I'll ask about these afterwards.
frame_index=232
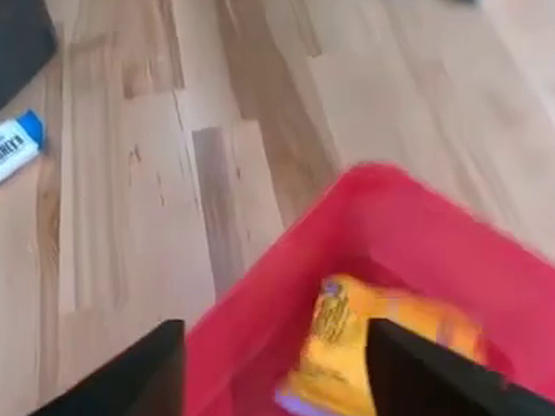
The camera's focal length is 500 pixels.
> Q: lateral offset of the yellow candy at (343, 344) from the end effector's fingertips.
3.5 centimeters to the right
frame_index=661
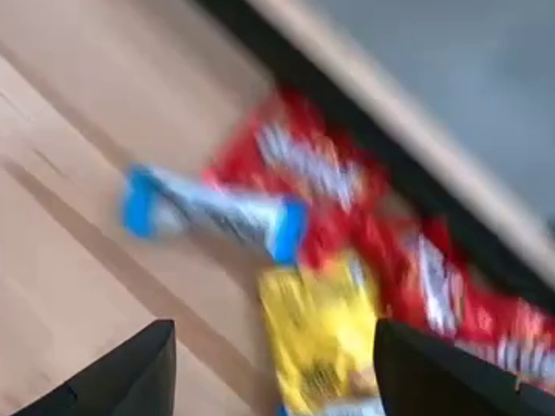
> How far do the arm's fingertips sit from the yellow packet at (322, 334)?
about 15.5 centimeters
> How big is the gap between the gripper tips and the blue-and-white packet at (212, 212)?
about 15.5 centimeters
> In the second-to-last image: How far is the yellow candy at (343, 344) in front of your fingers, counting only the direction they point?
about 8.9 centimeters
